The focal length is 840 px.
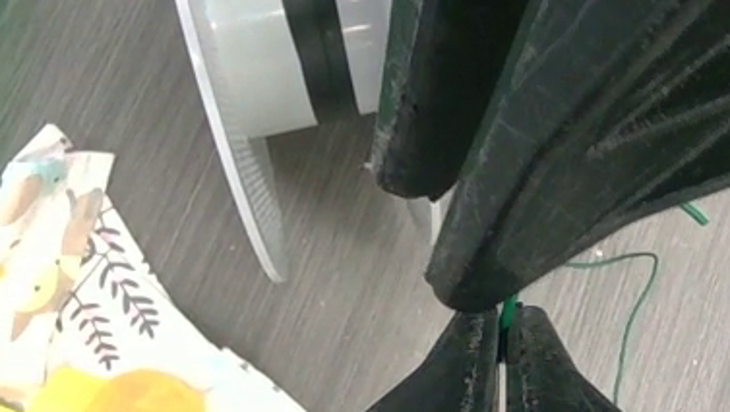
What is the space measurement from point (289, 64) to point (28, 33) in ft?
0.663

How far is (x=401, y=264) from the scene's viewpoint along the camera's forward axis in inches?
17.20

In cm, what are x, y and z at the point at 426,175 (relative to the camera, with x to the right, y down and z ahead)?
(1.0, -0.5, 13.4)

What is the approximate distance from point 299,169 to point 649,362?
0.690 feet

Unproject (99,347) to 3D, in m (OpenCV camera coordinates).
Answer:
(-0.124, 0.068, 0.426)

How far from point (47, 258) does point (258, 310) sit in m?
0.101

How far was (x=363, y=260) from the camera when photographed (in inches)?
17.22

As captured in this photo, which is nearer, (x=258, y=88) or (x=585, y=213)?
(x=585, y=213)

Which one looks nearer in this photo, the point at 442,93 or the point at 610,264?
the point at 442,93

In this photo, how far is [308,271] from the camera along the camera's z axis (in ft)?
1.432

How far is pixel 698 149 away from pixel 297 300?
34.4 centimetres

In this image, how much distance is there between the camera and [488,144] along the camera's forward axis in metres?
0.099

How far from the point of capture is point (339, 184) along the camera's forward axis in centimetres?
44.4

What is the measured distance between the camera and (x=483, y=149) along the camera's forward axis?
101 mm

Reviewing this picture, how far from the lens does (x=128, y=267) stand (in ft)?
1.419

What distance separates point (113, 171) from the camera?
44.7cm

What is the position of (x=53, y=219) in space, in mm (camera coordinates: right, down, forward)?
(-145, 7, 429)

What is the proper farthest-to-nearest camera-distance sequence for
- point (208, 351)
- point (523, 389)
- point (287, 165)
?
point (287, 165) → point (208, 351) → point (523, 389)

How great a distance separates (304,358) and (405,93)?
0.326 m

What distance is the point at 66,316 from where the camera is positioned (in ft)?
1.407

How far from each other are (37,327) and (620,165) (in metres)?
0.375

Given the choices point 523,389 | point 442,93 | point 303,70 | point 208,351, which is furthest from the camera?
point 208,351

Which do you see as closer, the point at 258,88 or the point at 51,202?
the point at 258,88
